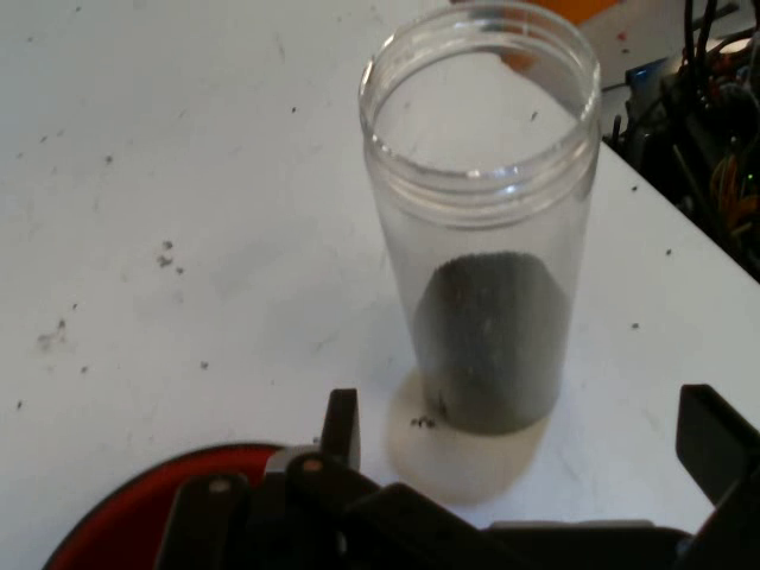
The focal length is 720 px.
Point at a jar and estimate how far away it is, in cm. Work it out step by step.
Location: (479, 97)
Opposite edges: (379, 217), (586, 217)
Size in the image = 586 − 379 = 207 px
True size ≈ 6.0 cm
Distance from the camera = focal length × true size ÷ size in the image = 720 × 6.0 ÷ 207 = 20.9 cm
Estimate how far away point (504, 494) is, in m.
0.313
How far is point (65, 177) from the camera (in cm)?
45.7
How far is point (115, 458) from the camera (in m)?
0.354
